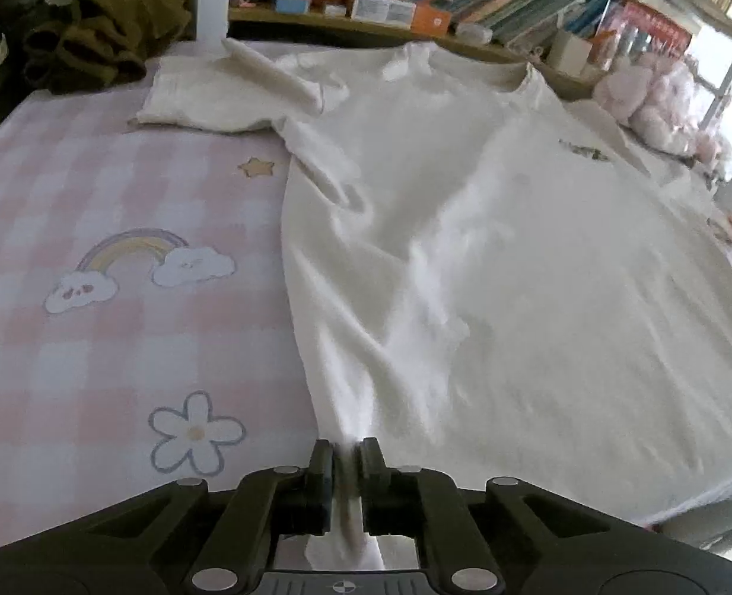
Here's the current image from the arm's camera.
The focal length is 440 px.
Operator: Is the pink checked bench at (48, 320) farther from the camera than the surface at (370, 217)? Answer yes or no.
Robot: no
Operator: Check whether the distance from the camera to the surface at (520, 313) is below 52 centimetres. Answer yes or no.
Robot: yes
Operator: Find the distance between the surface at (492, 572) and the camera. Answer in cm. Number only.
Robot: 5.7
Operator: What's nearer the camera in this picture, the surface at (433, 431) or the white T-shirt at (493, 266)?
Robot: surface at (433, 431)
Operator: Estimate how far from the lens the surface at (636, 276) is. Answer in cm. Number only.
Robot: 29.9
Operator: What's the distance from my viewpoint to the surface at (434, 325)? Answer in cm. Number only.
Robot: 20.9
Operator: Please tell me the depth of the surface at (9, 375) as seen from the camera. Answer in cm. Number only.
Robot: 14.6
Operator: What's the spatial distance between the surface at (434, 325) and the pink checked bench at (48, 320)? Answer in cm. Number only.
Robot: 18.7
